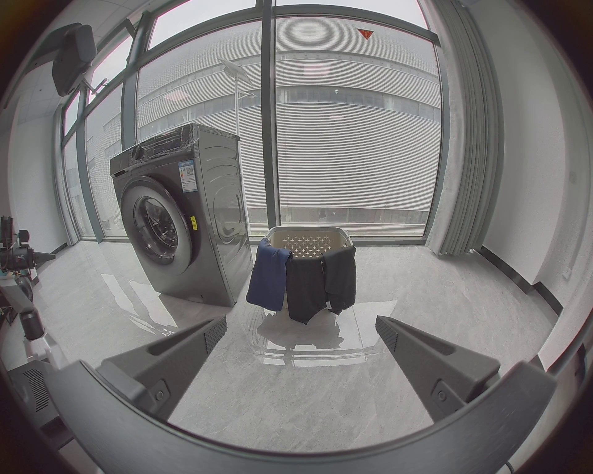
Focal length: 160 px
(1) Direction check: does moving the grey washing machine located at (178, 215) to the blue garment located at (269, 275) mean going left or right in the image?
Solution: Right.
(2) When the grey washing machine located at (178, 215) is moved over to the beige laundry basket located at (308, 241), does it end up farther from the camera or closer to it?
Solution: Farther.
(3) Please state how far the blue garment located at (269, 275) has to travel left/right, up/down and forward/back, in directions relative to the camera, to get to the black garment located at (321, 280). (in cm) Roughly is fine.
Solution: 20 cm to the right; 2 cm down; 0 cm forward.
(4) Compared with the beige laundry basket located at (308, 241), is the grey washing machine located at (178, 215) on the right or the left in the picture?
Solution: Left.
(5) Is the black garment located at (321, 280) too wide relative to a 30 cm gripper opening?
Solution: No.
